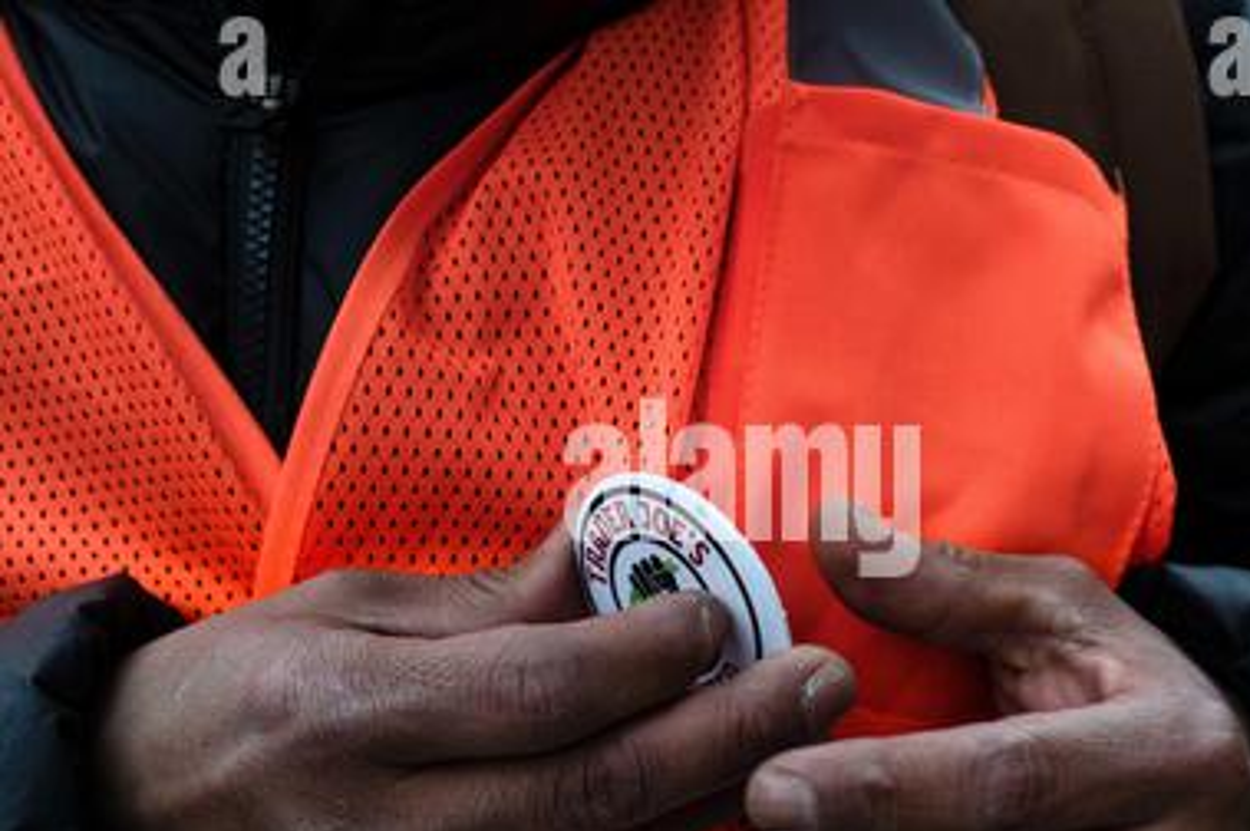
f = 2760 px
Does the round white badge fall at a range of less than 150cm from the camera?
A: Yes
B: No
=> A
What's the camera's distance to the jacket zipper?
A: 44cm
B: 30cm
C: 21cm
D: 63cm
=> D
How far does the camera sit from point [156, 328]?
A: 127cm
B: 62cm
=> B
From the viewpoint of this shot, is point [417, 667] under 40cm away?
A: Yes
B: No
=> B
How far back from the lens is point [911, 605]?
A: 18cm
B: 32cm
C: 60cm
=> C
